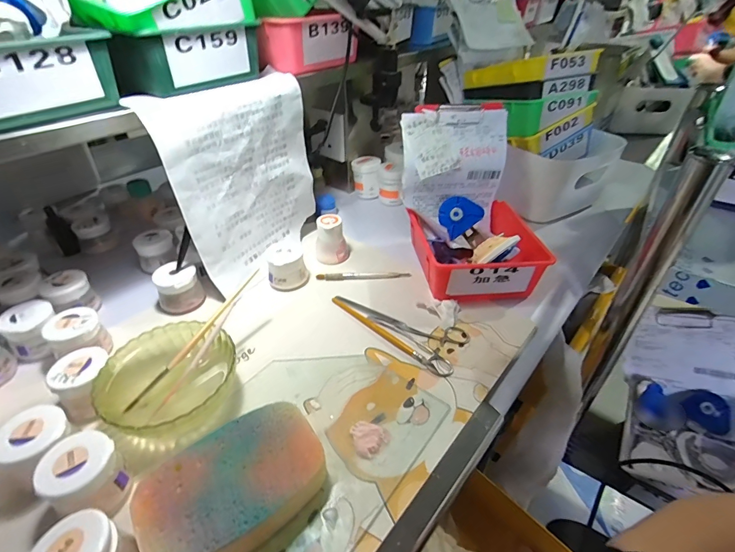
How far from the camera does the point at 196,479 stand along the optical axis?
0.950 ft

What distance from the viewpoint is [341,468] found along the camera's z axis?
33.0 cm

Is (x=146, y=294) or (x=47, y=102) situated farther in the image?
(x=146, y=294)

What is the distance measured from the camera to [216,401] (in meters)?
0.334

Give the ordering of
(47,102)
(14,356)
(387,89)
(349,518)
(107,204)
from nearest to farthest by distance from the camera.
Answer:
(349,518), (47,102), (14,356), (387,89), (107,204)

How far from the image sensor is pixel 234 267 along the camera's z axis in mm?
516

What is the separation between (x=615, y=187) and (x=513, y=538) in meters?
0.671

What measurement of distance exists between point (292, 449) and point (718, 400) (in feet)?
2.190

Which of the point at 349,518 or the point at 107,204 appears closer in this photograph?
the point at 349,518

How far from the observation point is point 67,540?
24.2 centimetres

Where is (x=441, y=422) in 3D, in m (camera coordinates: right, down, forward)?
(0.071, 0.139, 0.366)

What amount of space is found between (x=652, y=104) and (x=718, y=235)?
75.5 cm

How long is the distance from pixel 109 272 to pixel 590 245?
0.777 metres

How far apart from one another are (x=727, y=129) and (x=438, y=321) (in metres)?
0.543

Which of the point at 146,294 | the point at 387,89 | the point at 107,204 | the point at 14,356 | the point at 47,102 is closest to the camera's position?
the point at 47,102

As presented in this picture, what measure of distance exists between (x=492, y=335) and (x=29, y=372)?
0.529 metres

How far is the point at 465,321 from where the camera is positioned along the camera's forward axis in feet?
1.572

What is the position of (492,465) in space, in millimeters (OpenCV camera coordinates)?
(232, 354, 717)

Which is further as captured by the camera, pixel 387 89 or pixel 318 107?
pixel 318 107

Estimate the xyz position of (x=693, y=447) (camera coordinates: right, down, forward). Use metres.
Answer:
(0.478, 0.251, 0.566)

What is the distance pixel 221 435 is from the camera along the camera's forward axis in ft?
1.045

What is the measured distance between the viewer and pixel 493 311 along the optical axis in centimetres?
49.4

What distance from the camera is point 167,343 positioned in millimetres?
408
